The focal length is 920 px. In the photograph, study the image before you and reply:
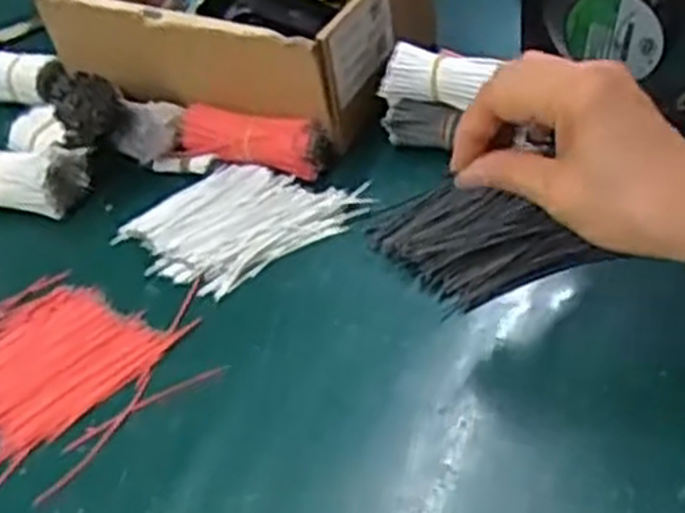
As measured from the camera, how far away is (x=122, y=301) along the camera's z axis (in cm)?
52.2

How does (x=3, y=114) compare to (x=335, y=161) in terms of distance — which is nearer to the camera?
(x=335, y=161)

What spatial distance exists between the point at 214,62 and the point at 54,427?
9.78 inches

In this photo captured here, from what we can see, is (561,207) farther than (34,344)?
No

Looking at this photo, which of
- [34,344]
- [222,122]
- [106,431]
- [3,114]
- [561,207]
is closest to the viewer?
[561,207]

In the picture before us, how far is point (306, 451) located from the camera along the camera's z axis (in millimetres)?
416

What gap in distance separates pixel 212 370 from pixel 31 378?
0.292 ft

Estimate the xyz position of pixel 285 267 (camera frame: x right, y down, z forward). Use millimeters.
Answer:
(-31, 7, 525)

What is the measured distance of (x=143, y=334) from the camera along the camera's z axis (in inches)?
19.30

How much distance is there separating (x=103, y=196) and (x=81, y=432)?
18.7 cm

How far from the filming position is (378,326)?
0.479m

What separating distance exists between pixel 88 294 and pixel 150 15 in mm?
193

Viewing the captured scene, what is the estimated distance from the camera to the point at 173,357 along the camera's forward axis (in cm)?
47.9

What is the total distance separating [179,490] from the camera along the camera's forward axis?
0.412 m

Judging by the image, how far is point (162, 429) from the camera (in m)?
0.443

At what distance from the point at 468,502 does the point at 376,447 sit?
51mm

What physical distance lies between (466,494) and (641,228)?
135 millimetres

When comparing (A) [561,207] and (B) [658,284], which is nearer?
(A) [561,207]

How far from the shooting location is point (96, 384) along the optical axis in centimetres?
46.9

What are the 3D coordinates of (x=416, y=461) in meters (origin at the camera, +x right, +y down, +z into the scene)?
(0.033, 0.091, 0.405)

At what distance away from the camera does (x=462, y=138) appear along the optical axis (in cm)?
42.4

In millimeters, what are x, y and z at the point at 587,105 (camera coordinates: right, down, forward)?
(102, -63, 378)

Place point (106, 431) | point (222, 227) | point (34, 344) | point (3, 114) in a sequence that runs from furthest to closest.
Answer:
point (3, 114) > point (222, 227) > point (34, 344) > point (106, 431)
